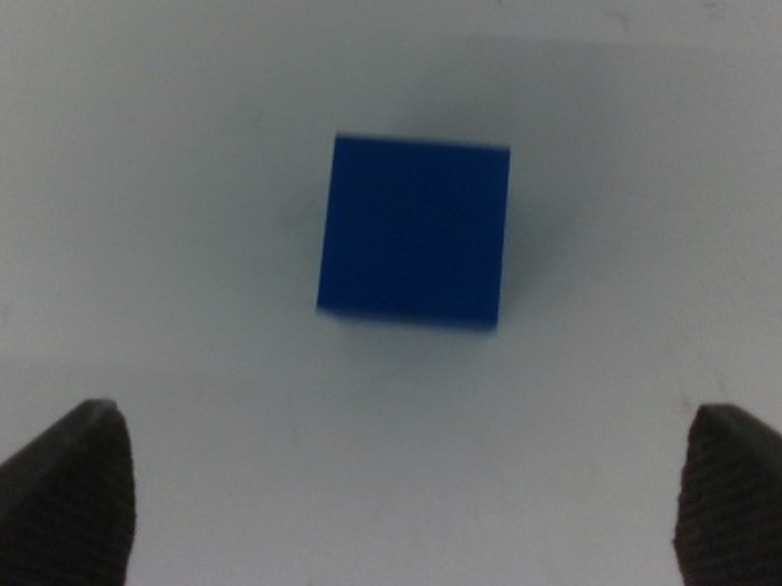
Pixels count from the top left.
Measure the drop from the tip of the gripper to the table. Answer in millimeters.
The tool tip's height over the table is 181 mm.
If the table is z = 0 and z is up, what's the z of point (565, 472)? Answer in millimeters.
Relative to the table, the height of point (565, 472) is 0 mm.
